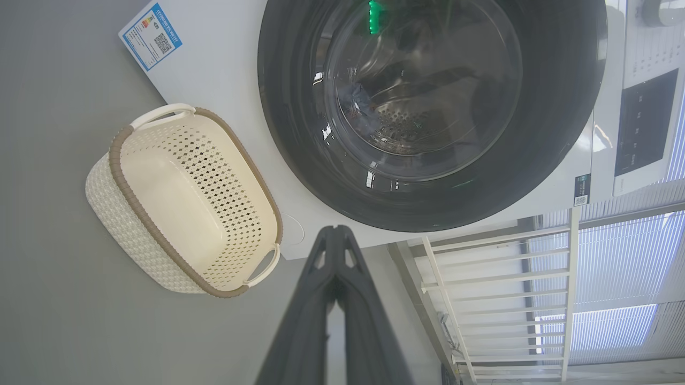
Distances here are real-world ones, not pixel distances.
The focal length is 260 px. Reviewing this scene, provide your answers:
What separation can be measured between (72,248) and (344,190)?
1.268ft

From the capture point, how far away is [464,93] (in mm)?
404

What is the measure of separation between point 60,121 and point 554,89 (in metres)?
0.666

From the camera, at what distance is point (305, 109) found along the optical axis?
41.9 cm

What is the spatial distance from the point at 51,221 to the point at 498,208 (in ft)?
2.042

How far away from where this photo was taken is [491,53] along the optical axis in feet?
1.193

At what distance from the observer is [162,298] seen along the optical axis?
0.410 metres

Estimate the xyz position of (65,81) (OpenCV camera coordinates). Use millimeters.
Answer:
(-401, -155, 360)

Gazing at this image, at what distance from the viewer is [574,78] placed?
0.313m

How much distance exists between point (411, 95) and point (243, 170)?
1.083 feet

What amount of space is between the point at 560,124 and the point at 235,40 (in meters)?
0.481

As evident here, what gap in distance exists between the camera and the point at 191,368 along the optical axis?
42.0 centimetres

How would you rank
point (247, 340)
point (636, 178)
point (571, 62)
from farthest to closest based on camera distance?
point (247, 340) > point (636, 178) > point (571, 62)

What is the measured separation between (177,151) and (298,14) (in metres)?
0.324

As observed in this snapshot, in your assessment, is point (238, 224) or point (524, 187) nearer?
point (524, 187)

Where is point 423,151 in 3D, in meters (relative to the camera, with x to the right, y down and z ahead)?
(0.145, -0.064, 0.466)

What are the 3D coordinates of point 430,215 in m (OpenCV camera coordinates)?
(0.154, 0.050, 0.457)

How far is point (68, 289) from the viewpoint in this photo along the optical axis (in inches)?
12.23

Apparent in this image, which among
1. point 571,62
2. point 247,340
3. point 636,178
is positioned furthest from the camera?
point 247,340

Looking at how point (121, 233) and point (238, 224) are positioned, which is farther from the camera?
point (238, 224)

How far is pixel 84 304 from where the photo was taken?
0.321 meters

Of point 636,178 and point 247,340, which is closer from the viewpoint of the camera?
point 636,178

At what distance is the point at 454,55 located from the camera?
0.386 meters
